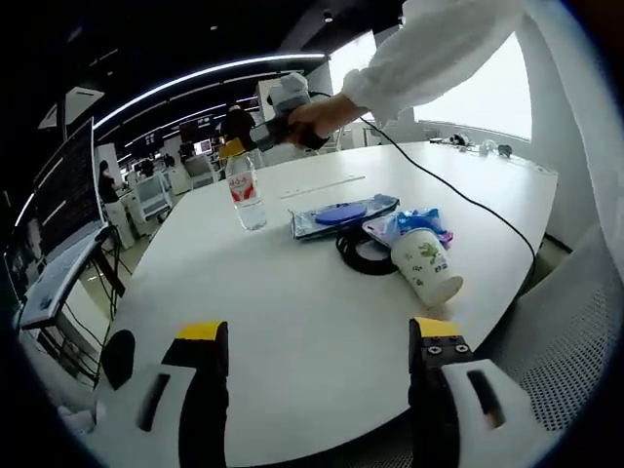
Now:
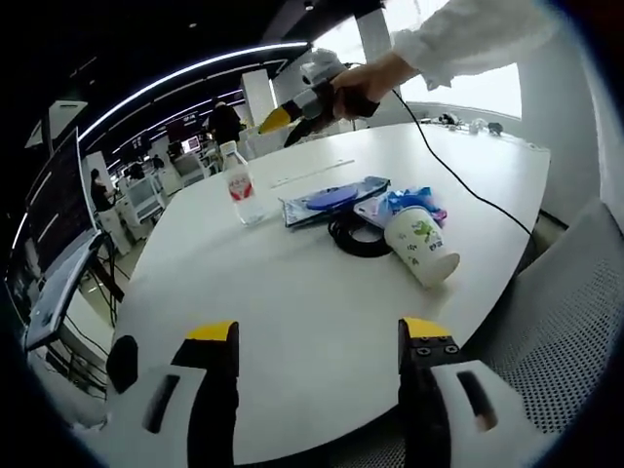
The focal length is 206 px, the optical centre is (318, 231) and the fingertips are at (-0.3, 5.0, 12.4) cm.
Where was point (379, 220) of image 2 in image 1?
[387, 240]
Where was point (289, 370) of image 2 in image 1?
[287, 378]
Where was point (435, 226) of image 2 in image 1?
[441, 249]
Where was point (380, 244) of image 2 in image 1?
[386, 262]
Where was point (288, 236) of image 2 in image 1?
[295, 247]
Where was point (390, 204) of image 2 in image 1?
[399, 225]
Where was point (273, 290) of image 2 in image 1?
[276, 299]
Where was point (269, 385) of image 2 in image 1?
[266, 391]
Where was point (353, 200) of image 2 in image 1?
[362, 217]
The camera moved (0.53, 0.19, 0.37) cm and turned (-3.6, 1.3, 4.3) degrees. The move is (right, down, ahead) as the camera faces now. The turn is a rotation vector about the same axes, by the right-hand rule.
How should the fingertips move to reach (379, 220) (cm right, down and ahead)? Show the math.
In image 1: (387, 240)
Lens distortion: small
Corrected for the turn = (387, 240) rotated by (3.6, -1.3, -4.3) degrees = (382, 222)
Shift in x = 382 − 379 = 3 px, too small to triangulate
Estimated depth ≈ 28.1 cm
Right of the camera ≈ 8.7 cm
Down from the camera ≈ -1.6 cm
From the fingertips = (right, down, depth) − fingertips = (8.7, -1.6, 28.1) − (-0.3, 5.0, 12.4) = (9.0, -6.6, 15.7) cm
Would the fingertips close on that exact spot? no
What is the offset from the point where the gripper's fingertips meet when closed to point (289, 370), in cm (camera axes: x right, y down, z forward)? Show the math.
In image 1: (287, 378)
Lens distortion: too large to triangulate
Estimated depth ≈ 16.4 cm
Right of the camera ≈ -2.8 cm
Down from the camera ≈ 13.4 cm
From the fingertips = (right, down, depth) − fingertips = (-2.8, 13.4, 16.4) − (-0.3, 5.0, 12.4) = (-2.5, 8.4, 4.0) cm
Would the fingertips close on that exact spot? no
